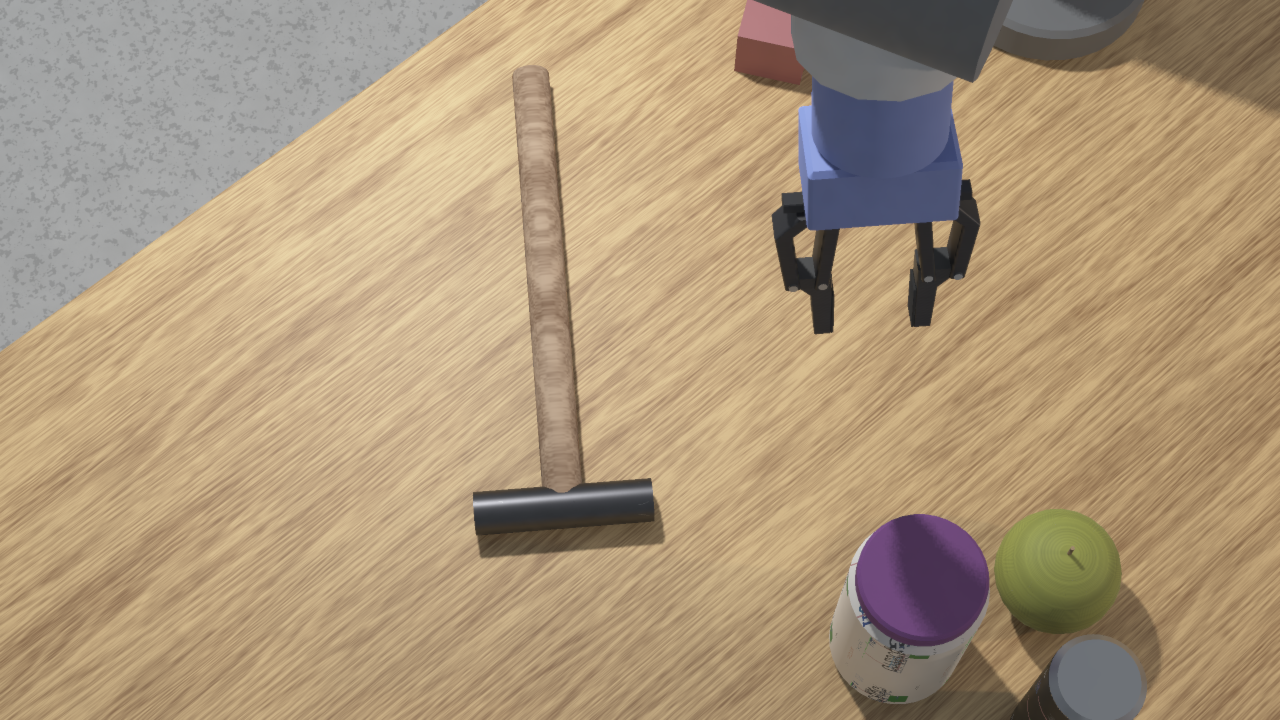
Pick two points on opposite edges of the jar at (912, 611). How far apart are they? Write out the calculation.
Actual span ≈ 7.6 cm
Edge pixels: (846, 578), (970, 640)
Span in pixels = sqrt((970 - 846)^2 + (640 - 578)^2) = 139 px
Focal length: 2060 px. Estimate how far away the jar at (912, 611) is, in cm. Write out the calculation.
Distance = focal length * actual span / span in pixels = 2060 * 7.6 / 139 = 112.6 cm
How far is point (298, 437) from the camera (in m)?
1.299
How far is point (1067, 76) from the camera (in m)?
1.409
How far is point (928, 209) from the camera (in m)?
0.978
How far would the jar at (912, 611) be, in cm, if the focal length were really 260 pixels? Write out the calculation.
Distance = focal length * actual span / span in pixels = 260 * 7.6 / 139 = 14.2 cm
